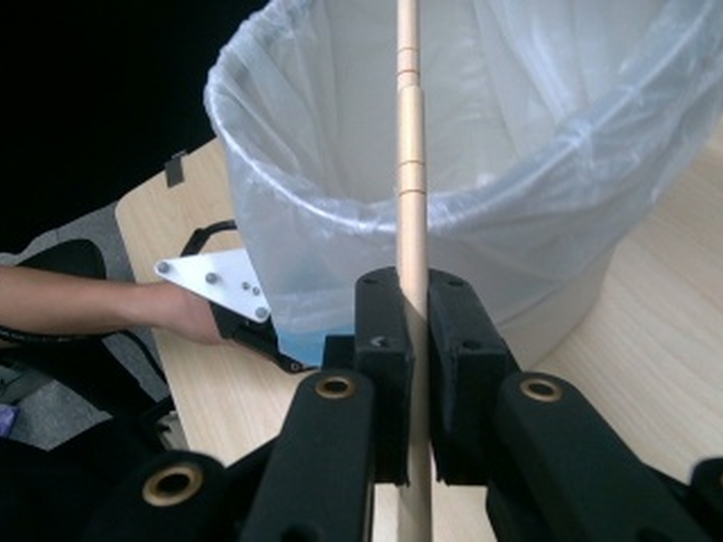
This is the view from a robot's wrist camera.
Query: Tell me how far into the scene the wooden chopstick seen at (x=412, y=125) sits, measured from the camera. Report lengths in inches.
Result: Roughly 5.2 inches
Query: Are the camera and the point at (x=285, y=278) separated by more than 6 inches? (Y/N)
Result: Y
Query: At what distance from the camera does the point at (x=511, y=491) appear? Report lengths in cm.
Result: Roughly 6.8 centimeters
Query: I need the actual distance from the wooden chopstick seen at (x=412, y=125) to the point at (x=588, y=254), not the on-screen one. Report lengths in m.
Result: Roughly 0.103 meters
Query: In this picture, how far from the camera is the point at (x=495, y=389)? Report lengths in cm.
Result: Roughly 7.4 centimeters
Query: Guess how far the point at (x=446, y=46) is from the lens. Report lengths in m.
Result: Roughly 0.333 meters
